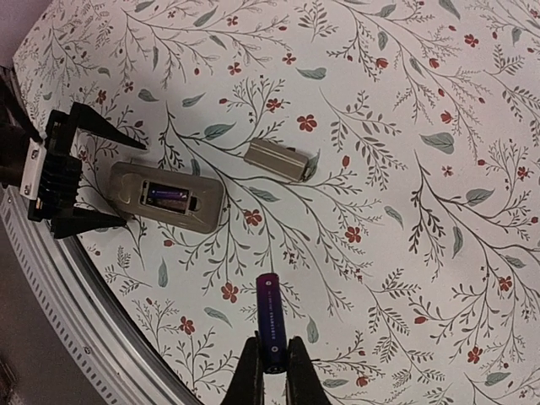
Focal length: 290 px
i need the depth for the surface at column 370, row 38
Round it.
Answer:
24cm.
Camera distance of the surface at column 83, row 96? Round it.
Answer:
31cm.
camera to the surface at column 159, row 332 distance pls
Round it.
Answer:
27cm.
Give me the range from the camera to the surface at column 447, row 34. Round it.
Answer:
22cm.
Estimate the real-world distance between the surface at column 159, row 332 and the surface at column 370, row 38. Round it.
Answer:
37cm.
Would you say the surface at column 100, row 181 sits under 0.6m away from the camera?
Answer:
Yep.
